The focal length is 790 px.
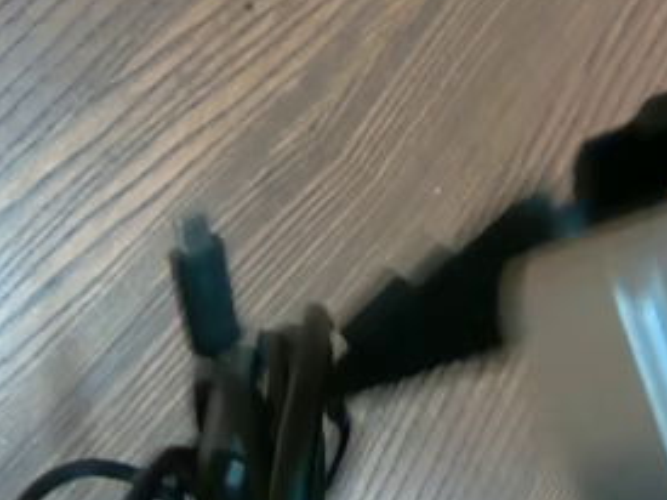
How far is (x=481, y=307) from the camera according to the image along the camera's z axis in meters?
0.118

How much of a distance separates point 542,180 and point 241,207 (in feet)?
0.587

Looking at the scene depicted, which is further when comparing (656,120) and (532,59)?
(532,59)

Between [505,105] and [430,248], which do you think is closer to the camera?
[430,248]

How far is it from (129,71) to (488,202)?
191 mm

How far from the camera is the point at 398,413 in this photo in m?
0.364

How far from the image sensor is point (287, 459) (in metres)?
0.089

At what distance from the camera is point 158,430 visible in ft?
1.009

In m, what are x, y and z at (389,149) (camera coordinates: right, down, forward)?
(0.027, -0.048, 0.385)

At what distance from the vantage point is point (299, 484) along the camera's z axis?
8.7 centimetres

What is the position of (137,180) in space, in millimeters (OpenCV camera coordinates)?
(-80, -28, 320)

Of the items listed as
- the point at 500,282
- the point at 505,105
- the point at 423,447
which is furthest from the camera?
the point at 505,105

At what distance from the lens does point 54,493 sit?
28.4 cm

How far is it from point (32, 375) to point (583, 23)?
1.186 ft

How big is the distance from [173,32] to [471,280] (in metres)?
0.256

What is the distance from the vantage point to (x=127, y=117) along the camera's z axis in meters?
0.322

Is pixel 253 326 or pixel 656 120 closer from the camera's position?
pixel 656 120

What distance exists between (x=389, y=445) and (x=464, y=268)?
254 mm

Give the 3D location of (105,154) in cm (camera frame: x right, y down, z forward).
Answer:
(-9.1, -3.8, 31.5)

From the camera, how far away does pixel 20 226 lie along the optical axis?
0.294 meters

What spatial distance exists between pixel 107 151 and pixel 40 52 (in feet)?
0.150

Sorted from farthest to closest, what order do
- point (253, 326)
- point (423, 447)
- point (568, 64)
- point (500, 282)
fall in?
point (568, 64)
point (423, 447)
point (253, 326)
point (500, 282)

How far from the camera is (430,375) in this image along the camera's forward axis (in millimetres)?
123
